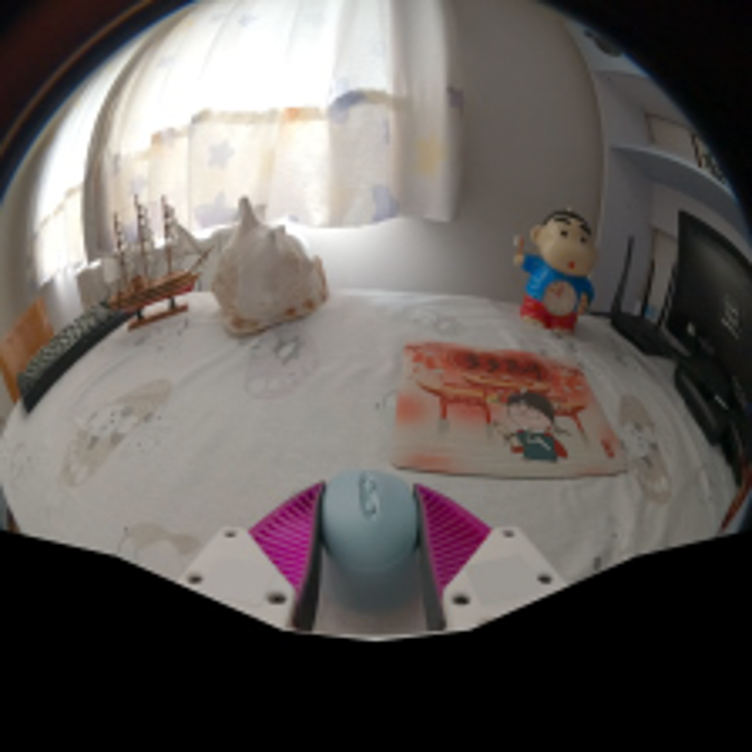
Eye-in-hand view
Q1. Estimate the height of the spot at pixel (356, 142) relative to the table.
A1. about 0.289m

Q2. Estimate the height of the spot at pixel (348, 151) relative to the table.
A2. about 0.269m

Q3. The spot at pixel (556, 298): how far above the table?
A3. about 0.063m

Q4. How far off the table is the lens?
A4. about 0.193m

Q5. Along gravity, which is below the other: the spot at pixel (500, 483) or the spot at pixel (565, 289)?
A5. the spot at pixel (500, 483)

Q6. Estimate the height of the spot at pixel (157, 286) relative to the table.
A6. about 0.067m

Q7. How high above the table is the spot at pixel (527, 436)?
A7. about 0.000m

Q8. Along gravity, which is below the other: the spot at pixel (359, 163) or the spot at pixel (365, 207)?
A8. the spot at pixel (365, 207)

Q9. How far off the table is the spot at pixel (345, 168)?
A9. about 0.229m

